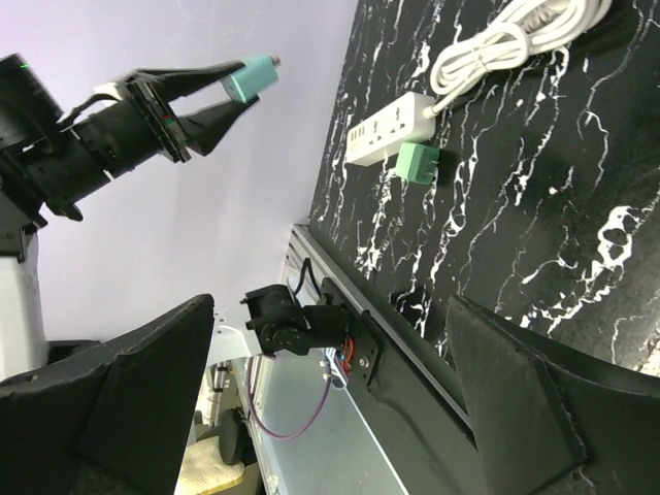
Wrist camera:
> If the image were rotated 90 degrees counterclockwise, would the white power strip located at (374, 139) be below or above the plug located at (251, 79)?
Above.
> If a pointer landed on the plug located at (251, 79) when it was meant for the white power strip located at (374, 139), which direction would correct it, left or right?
Right.
